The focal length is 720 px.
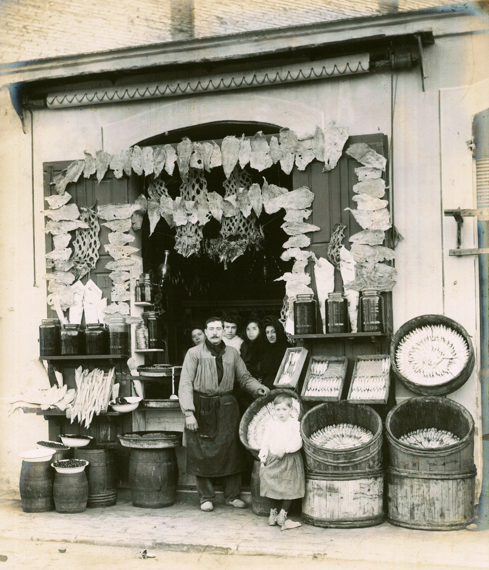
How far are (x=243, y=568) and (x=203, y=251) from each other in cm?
550

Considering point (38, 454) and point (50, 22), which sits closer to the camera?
point (38, 454)

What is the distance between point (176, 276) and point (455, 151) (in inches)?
176

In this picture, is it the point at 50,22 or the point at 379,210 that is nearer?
the point at 379,210

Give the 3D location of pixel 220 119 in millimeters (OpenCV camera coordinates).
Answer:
(-271, -1849, 8070)

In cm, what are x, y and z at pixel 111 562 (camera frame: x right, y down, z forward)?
(-108, 225, 585)

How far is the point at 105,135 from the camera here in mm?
8453

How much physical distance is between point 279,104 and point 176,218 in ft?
5.63

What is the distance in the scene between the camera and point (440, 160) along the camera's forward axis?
7.33 m

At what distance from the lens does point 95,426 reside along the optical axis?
8.11m

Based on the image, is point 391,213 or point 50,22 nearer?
point 391,213

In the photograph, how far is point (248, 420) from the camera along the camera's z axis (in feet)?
23.9

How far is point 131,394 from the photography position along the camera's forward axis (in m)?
8.17

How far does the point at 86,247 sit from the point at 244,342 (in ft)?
7.17

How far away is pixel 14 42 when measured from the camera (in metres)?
9.12

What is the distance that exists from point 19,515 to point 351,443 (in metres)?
3.45

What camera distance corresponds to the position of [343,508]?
6.40 m

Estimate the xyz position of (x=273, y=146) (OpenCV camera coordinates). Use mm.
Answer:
(312, -1494, 7801)

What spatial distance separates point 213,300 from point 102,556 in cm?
563

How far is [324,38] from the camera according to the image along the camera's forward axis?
7.63 m

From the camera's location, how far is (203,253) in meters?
10.3
